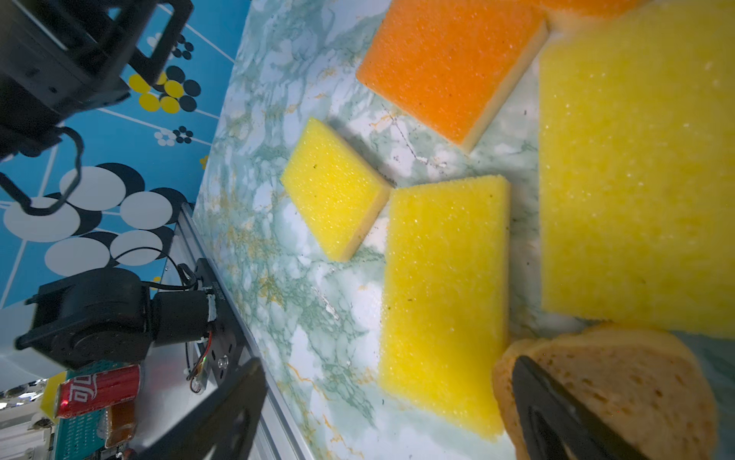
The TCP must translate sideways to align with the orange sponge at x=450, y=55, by 4.2 centimetres to the right.
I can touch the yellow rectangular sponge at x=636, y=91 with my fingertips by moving 10.0 centimetres to the right, 8.7 centimetres up and 5.0 centimetres forward.
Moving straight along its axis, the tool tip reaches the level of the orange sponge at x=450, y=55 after 12.1 centimetres.
